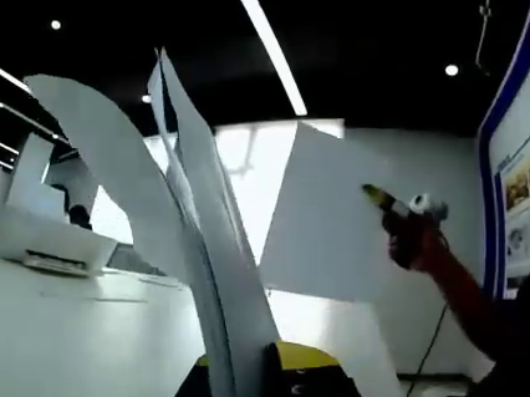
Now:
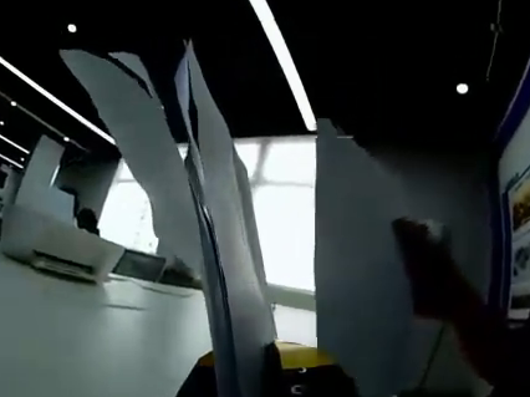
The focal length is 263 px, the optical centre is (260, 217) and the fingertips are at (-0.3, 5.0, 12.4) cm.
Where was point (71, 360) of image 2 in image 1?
[68, 356]
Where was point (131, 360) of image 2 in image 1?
[129, 353]
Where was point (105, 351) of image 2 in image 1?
[102, 346]
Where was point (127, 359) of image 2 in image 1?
[125, 352]
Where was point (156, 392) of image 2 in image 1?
[156, 385]
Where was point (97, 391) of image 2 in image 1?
[96, 386]
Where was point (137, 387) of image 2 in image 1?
[136, 380]
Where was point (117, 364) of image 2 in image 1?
[116, 357]
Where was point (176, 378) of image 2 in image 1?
[177, 370]
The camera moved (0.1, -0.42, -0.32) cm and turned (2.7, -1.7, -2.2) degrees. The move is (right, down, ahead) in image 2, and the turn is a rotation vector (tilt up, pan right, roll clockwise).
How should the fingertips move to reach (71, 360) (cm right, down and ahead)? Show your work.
Same point in image 1: (68, 356)
Lens distortion: too large to triangulate
Depth ≈ 18.3 cm
Right of the camera ≈ -19.0 cm
Down from the camera ≈ 14.3 cm
From the fingertips = (right, down, depth) - fingertips = (-19.0, 14.3, 18.3) - (-0.3, 5.0, 12.4) = (-18.7, 9.3, 5.9) cm
Between the fingers? no
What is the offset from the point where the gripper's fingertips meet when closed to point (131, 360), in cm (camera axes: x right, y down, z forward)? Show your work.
Same point in image 1: (129, 353)
Lens distortion: too large to triangulate
Depth ≈ 25.0 cm
Right of the camera ≈ -15.3 cm
Down from the camera ≈ 16.8 cm
From the fingertips = (right, down, depth) - fingertips = (-15.3, 16.8, 25.0) - (-0.3, 5.0, 12.4) = (-15.0, 11.8, 12.6) cm
Between the fingers? no
